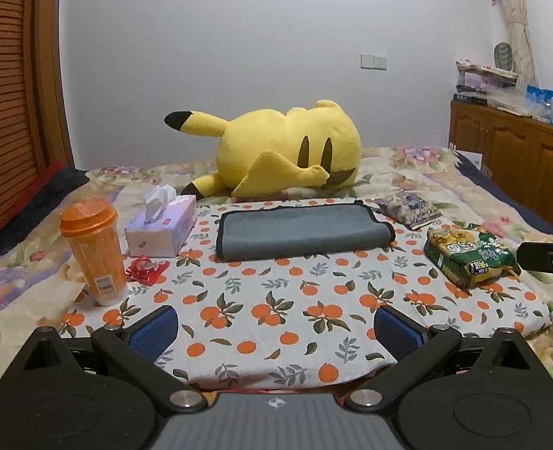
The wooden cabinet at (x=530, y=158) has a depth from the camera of 1093 mm.
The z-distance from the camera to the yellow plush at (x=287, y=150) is 753 mm.
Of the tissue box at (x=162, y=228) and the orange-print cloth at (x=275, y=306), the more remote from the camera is the tissue box.
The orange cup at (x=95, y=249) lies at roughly 337 mm from the camera.
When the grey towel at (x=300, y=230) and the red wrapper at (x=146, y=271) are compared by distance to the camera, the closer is the red wrapper.
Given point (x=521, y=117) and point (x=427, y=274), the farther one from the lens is point (x=521, y=117).
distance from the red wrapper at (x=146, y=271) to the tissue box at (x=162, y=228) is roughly 77 mm
